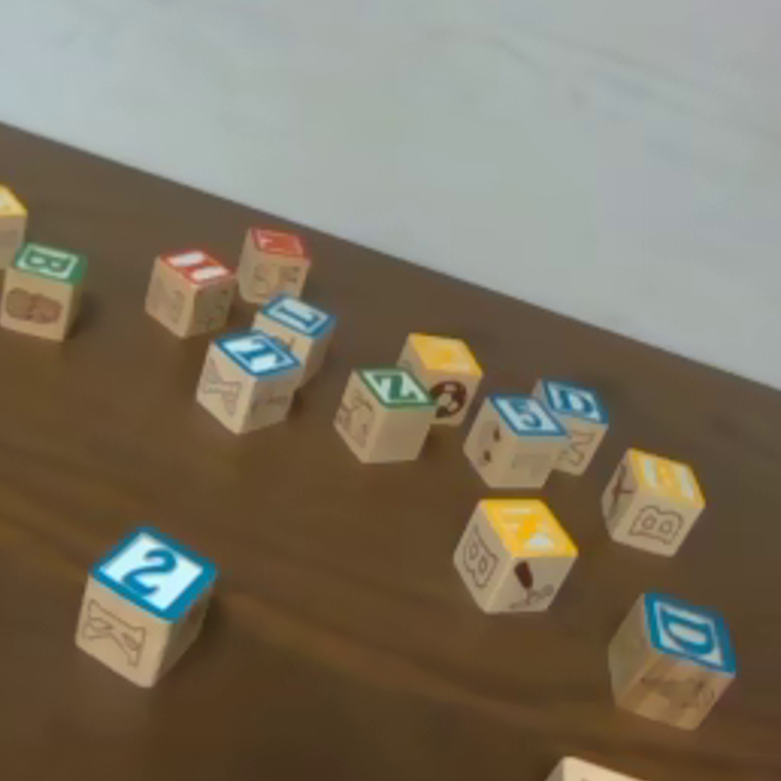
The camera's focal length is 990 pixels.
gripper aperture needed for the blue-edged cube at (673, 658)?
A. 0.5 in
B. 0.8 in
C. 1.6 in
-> C
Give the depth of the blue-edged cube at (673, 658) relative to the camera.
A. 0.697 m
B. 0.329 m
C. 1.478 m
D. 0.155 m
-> B
